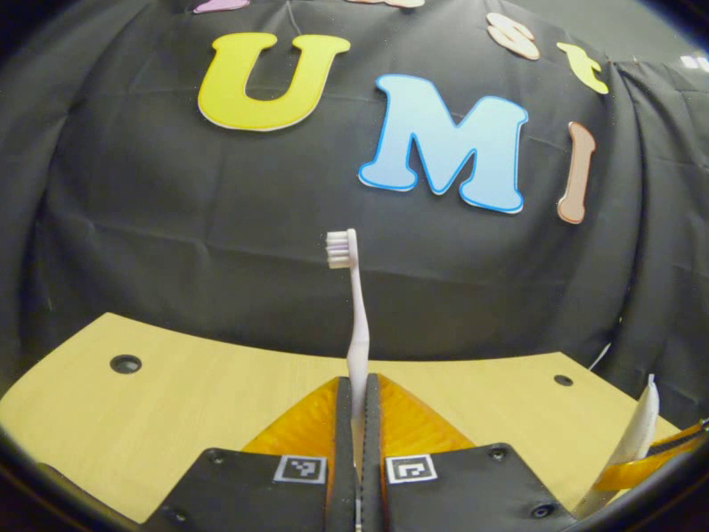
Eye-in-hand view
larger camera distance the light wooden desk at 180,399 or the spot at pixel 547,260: spot at pixel 547,260
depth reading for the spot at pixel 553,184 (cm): 58.9
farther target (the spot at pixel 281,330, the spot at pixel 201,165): spot at pixel 281,330
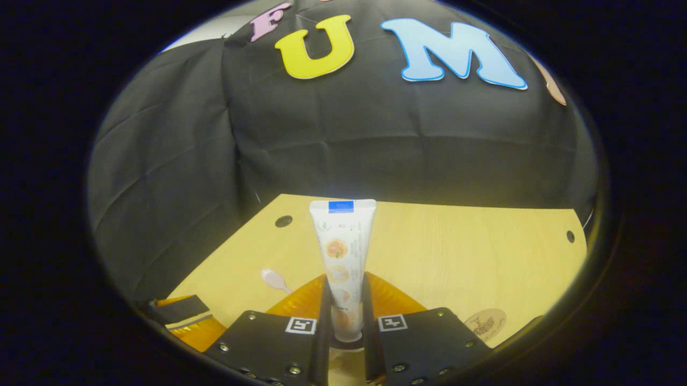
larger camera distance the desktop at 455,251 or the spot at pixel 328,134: spot at pixel 328,134
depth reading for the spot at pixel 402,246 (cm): 31.8
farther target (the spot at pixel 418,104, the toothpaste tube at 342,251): spot at pixel 418,104
